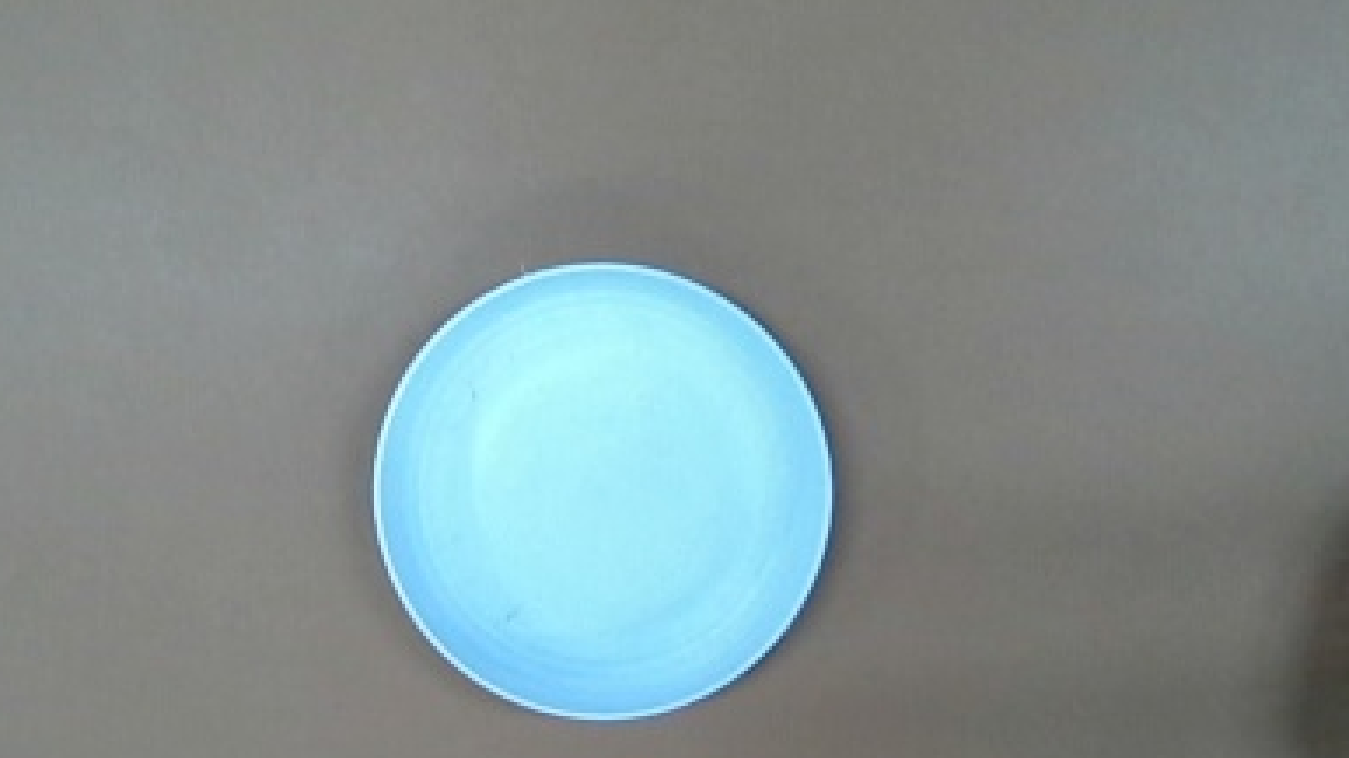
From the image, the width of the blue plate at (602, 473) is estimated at 7.8 inches.
